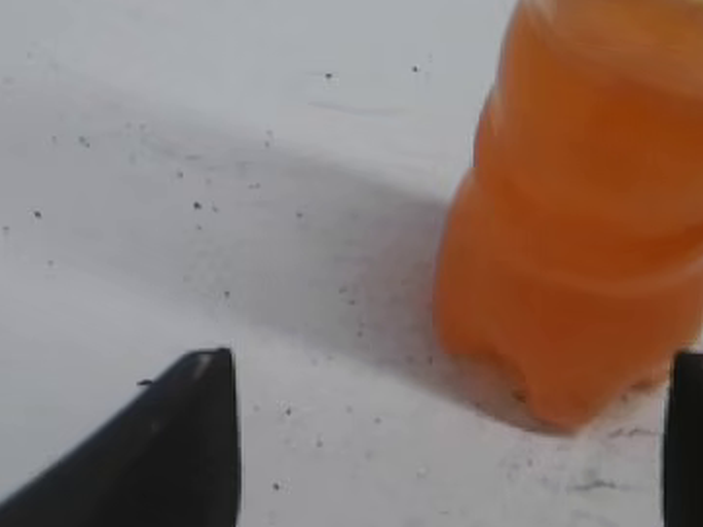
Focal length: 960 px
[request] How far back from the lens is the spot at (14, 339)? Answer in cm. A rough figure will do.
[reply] 21 cm.
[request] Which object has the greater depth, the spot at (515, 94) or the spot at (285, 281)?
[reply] That's the spot at (285, 281).
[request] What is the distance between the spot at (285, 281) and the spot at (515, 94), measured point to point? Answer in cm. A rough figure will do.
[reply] Roughly 8 cm in a straight line.
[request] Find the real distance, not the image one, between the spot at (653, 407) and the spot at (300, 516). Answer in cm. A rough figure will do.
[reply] Roughly 8 cm.
